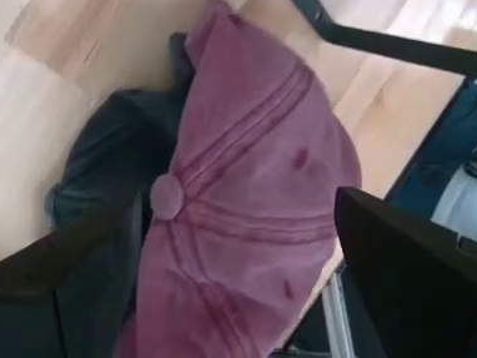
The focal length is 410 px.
The Euclidean distance from the gripper fingertips to the maroon hat located at (240,243) is 5.3 centimetres.
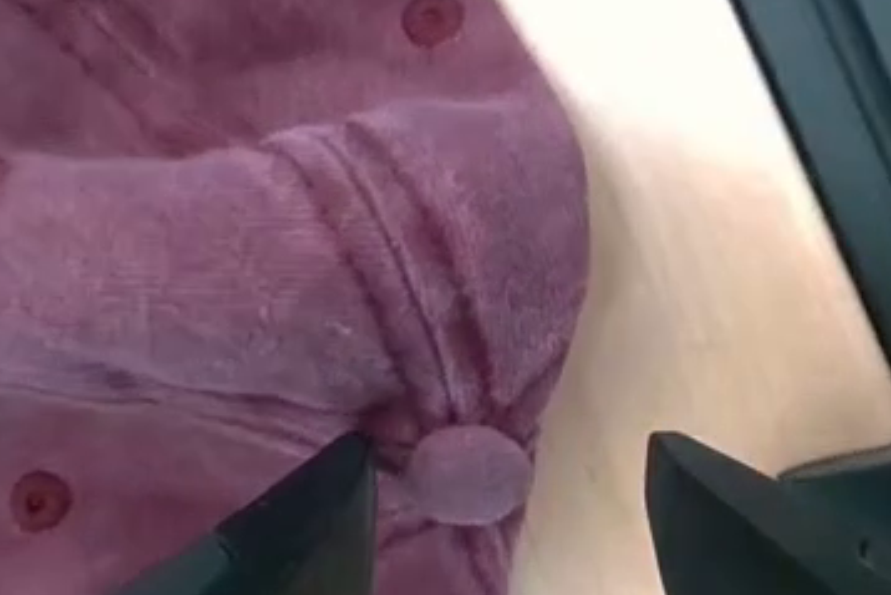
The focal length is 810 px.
The Euclidean distance from the gripper fingertips to the maroon hat located at (115,205) is 6.3 centimetres.
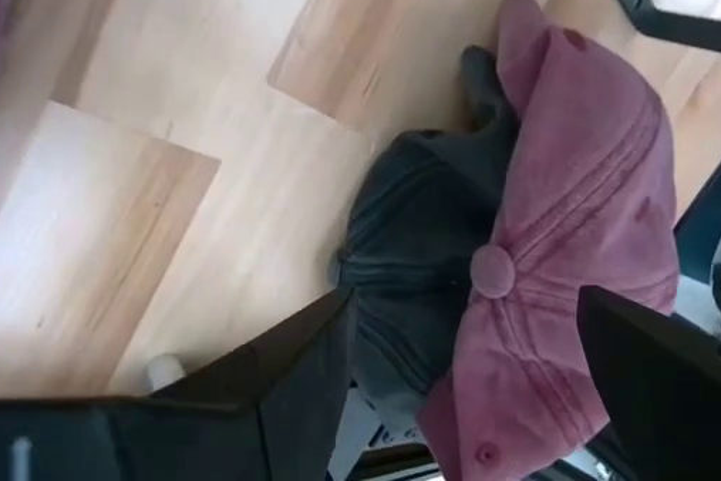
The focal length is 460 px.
The Euclidean distance from the gripper fingertips to the top button located at (491,261) is 3.7 centimetres.
